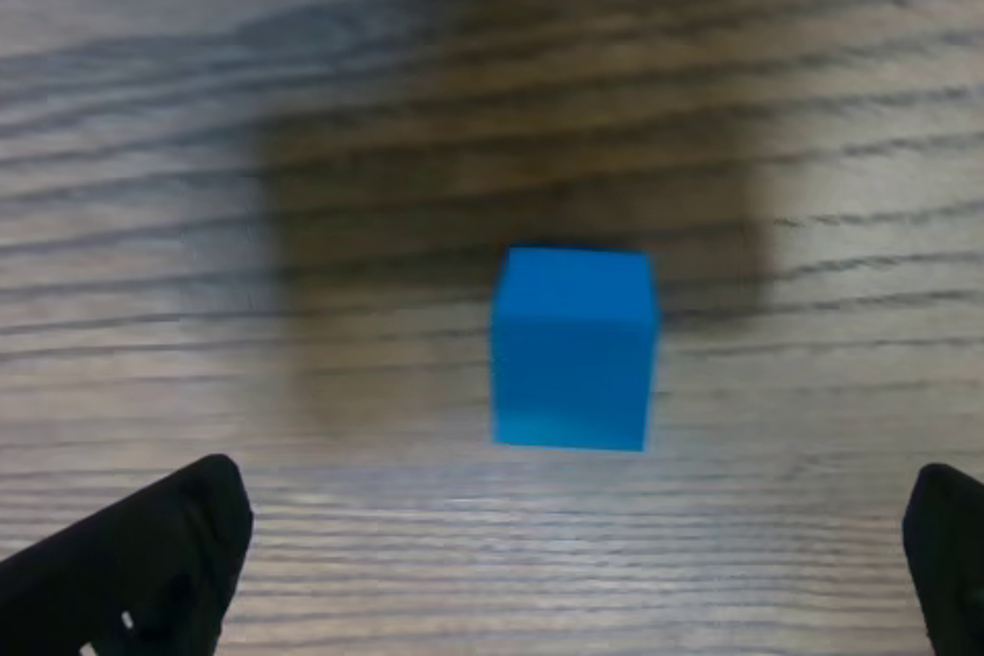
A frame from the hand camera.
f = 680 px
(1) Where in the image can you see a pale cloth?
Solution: Pale cloth not visible
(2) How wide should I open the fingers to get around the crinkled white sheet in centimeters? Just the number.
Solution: Not in this picture
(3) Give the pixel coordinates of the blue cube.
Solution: (574, 351)
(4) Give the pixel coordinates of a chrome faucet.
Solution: Not found
